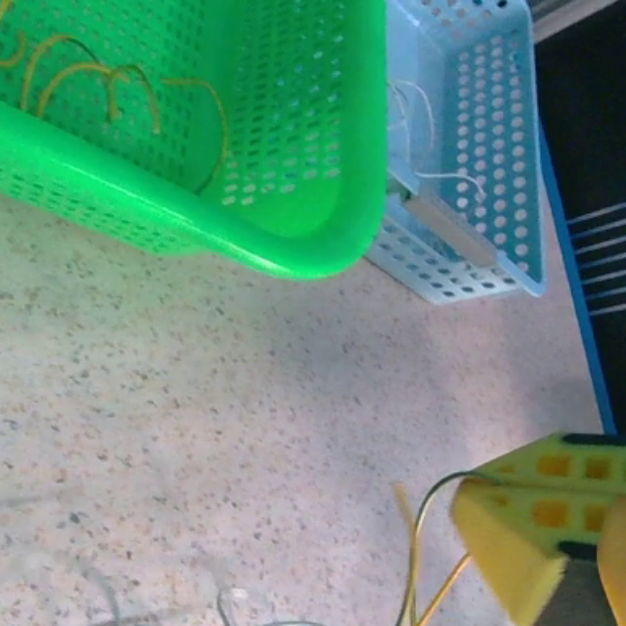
### Gripper aimed at the green basket @ (261, 5), within 0.03 m?
No.

### How far forward, along the gripper's axis, is the green basket @ (261, 5) from the tips of the jaws? [m]
0.334

